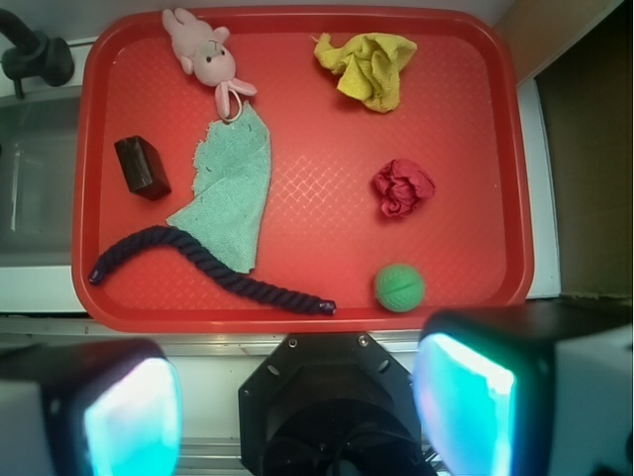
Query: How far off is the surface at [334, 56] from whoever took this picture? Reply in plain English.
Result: 27.9 centimetres or so.
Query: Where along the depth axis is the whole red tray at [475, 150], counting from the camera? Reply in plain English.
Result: I'd estimate 29.5 centimetres.
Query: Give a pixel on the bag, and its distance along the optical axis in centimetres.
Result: The camera can't see the bag from here.
